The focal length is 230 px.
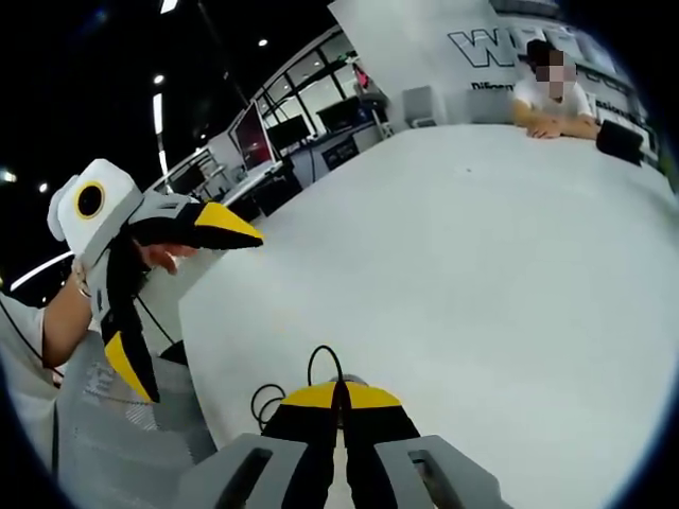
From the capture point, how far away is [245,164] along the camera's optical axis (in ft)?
2.690

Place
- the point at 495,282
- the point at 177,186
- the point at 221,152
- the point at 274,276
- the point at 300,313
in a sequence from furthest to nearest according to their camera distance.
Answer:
the point at 221,152 > the point at 177,186 > the point at 274,276 > the point at 300,313 > the point at 495,282

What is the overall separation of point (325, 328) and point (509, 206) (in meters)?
0.301

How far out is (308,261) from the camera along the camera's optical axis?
340 millimetres

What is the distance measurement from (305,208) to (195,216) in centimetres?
42.5

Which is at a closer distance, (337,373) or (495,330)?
(495,330)

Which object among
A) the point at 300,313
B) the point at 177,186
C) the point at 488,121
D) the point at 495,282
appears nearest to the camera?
the point at 495,282

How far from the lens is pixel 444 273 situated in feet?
0.714

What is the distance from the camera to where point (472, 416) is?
111 millimetres

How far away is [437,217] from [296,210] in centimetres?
37.0

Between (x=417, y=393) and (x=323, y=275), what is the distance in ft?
0.644

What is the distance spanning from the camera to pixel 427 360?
0.525ft

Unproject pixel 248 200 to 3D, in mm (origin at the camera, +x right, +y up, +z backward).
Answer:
(-1520, 1158, -3326)

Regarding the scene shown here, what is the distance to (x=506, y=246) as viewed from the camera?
0.202 meters

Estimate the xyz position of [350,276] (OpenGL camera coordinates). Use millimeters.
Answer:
(11, -6, -274)

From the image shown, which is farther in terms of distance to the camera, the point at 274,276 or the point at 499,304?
the point at 274,276

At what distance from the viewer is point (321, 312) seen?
247 mm

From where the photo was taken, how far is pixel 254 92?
3144 millimetres

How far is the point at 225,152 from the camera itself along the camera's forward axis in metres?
4.461

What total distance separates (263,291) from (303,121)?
2853mm

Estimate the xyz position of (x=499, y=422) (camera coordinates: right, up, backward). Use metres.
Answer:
(0.107, -0.102, -0.097)

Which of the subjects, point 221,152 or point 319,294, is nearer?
point 319,294

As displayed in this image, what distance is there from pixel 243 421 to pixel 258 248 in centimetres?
36.7
